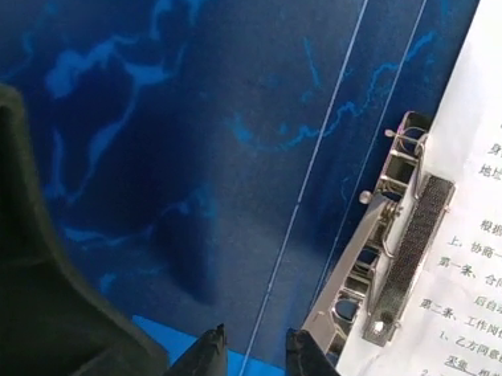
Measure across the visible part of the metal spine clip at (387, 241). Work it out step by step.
True size ≈ 2.7 cm
Opposite edges: (356, 228), (422, 256)
Apparent size = sqrt((422 - 356)^2 + (256 - 228)^2) = 72 px
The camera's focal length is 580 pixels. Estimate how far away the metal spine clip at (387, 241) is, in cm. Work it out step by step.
Distance = focal length * true size / apparent size = 580 * 2.7 / 72 = 21.8 cm
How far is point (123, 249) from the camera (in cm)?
24.2
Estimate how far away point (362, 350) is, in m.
0.232
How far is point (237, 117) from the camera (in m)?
0.213
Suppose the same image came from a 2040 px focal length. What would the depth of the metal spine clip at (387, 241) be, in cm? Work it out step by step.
Distance = focal length * true size / apparent size = 2040 * 2.7 / 72 = 76.5 cm
